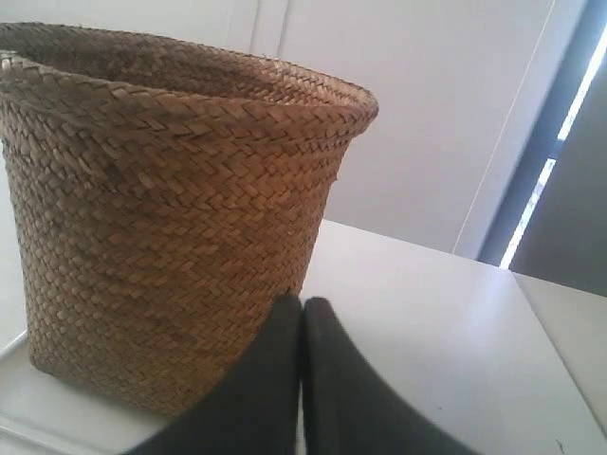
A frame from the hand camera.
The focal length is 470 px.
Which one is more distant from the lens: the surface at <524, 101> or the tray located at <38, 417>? Of the two, the surface at <524, 101> and the tray located at <38, 417>, the farther is the surface at <524, 101>.
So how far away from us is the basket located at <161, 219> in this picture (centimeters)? Relative to the camera, the basket located at <161, 219> sits at a depth of 25.8cm.
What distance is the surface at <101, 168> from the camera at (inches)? In this image, the depth of the surface at <101, 168> is roughly 9.6in.
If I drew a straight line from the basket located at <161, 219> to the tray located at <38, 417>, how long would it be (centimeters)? From the basket located at <161, 219> to the tray located at <38, 417> it is 18.0cm.
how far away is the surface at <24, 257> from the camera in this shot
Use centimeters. The camera is separated from the surface at <24, 257> by 31.2cm.
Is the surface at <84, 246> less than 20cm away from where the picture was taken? no
